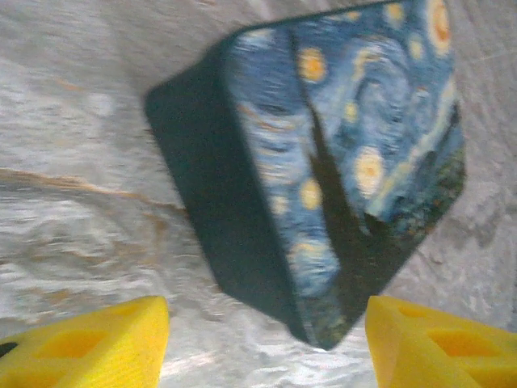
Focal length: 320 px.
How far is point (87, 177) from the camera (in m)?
0.14
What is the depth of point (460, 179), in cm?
21.2
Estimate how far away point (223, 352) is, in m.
0.19
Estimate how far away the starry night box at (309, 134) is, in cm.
12.6
